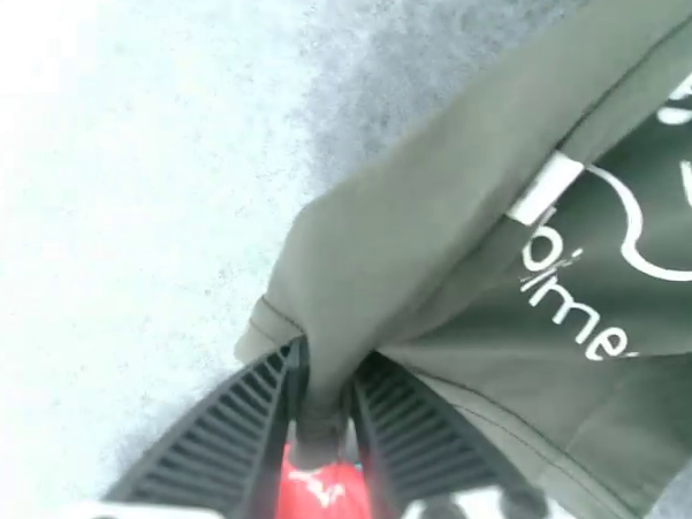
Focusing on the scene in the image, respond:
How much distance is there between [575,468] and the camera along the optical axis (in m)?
0.224

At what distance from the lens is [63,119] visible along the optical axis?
0.341m

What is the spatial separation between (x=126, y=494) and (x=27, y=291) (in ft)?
1.107

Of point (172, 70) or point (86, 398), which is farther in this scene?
point (86, 398)

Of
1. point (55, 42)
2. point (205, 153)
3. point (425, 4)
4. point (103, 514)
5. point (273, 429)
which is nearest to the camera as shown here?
point (103, 514)

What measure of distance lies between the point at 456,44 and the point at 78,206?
9.99 inches

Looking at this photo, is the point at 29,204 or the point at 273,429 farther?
the point at 29,204

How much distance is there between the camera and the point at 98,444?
0.349 meters

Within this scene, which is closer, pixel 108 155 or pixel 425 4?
pixel 425 4

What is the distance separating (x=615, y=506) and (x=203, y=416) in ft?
0.663

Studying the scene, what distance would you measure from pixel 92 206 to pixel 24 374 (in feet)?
0.436

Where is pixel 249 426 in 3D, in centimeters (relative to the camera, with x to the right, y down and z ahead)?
(-1.8, 3.1, 9.8)

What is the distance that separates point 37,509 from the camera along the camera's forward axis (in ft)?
1.220

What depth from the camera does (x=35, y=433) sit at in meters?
0.368

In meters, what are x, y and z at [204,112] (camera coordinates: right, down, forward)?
(-0.083, -0.087, 0.308)

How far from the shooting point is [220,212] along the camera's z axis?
1.013ft

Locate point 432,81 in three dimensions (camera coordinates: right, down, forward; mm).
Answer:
(44, -90, 263)

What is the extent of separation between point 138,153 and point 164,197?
0.106ft

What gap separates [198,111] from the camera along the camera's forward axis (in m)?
0.309

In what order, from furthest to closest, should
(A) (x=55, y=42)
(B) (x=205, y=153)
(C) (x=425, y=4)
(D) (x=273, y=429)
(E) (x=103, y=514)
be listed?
1. (A) (x=55, y=42)
2. (B) (x=205, y=153)
3. (C) (x=425, y=4)
4. (D) (x=273, y=429)
5. (E) (x=103, y=514)

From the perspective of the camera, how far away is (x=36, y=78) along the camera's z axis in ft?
1.132

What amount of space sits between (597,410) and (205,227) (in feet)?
0.746

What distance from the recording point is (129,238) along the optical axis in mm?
331
